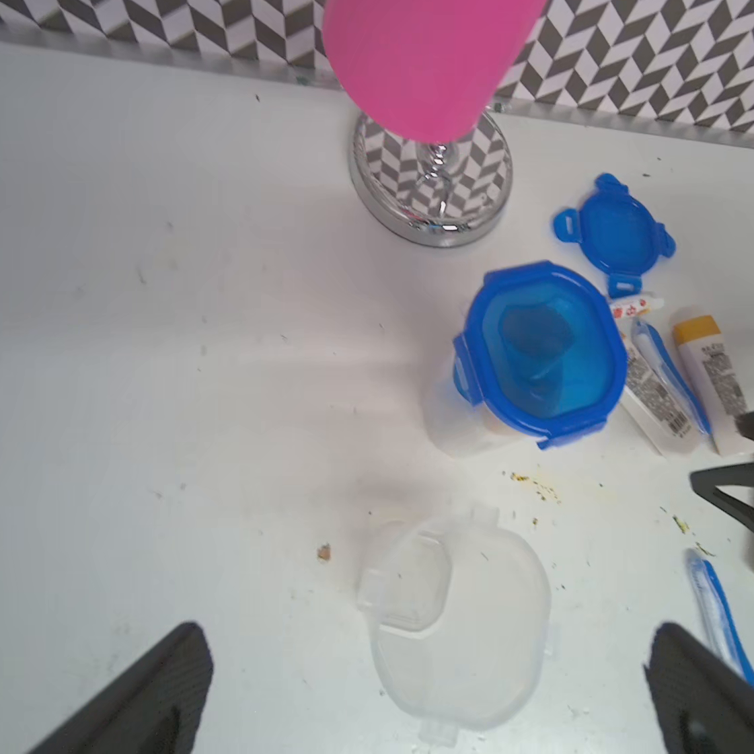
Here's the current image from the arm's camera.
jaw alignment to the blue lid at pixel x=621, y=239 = Right: 20.3 cm / up: 0.5 cm.
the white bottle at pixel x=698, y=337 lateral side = Right.
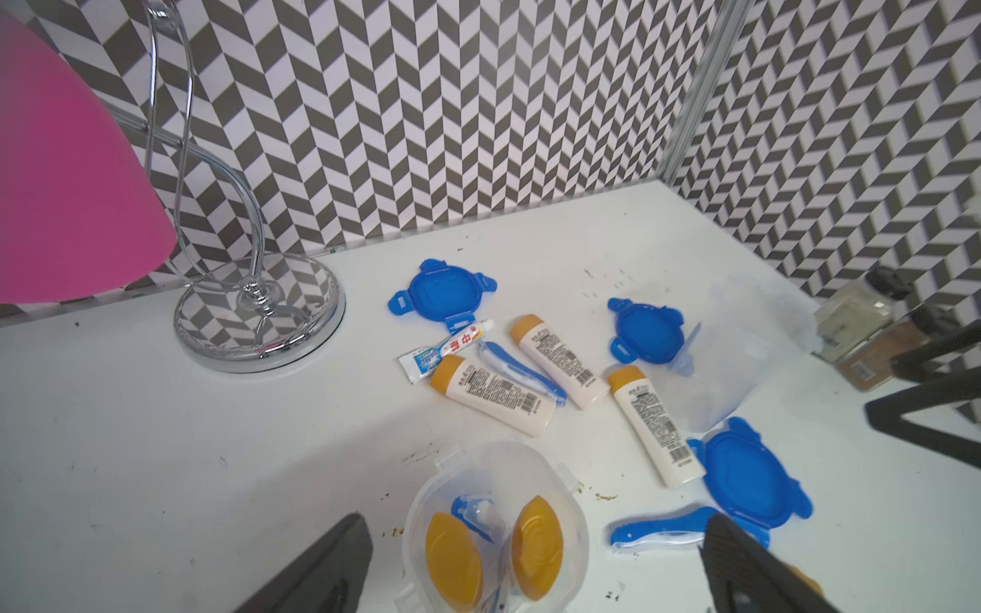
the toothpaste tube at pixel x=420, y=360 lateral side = Left.
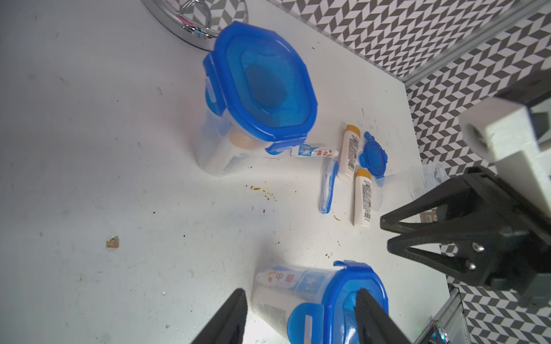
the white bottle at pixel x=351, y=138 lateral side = Right.
